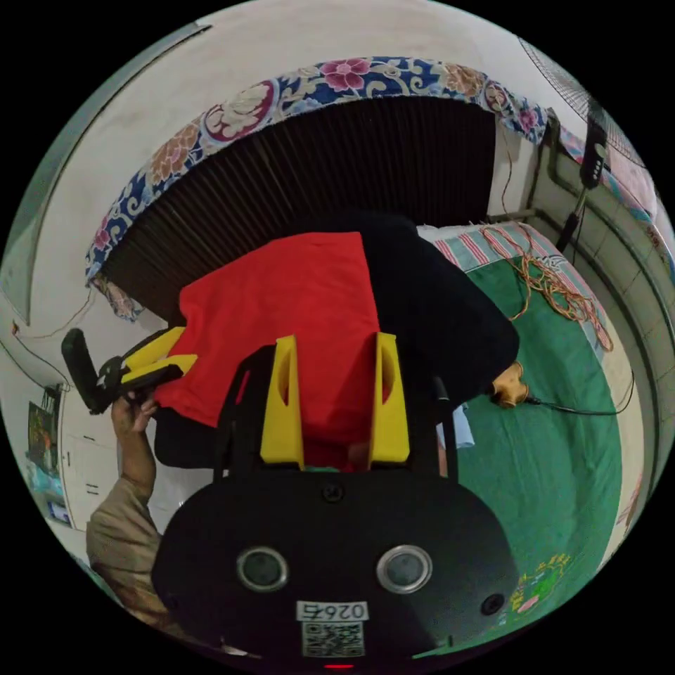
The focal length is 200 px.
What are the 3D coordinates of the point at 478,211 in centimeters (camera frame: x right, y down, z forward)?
(55.9, -52.3, 57.3)

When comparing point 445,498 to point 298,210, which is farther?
point 298,210

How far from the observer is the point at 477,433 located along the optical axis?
31.9 cm

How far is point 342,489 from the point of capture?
45 millimetres

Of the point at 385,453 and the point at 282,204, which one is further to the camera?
the point at 282,204

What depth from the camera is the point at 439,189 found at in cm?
49.5

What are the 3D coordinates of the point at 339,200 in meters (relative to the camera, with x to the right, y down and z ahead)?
(0.001, -0.422, 0.503)

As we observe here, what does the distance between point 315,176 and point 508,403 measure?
717 millimetres

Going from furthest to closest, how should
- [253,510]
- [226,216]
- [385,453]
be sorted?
1. [226,216]
2. [385,453]
3. [253,510]

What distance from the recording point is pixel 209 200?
15.51 inches

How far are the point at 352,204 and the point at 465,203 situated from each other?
443mm

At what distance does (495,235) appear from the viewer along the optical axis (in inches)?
19.47

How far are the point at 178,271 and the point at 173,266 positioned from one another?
3.0 cm

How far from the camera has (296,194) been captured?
46.1 centimetres

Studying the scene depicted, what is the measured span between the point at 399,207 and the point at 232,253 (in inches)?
22.62

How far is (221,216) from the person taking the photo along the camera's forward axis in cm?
44.6

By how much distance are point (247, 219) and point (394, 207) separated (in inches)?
18.27

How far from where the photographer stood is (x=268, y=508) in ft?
0.129

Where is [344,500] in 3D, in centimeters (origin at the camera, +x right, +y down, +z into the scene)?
(0.1, 4.2, 4.2)

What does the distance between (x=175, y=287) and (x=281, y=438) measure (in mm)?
833

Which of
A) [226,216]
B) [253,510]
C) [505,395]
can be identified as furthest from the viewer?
[226,216]

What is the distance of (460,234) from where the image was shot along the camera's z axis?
0.535 meters
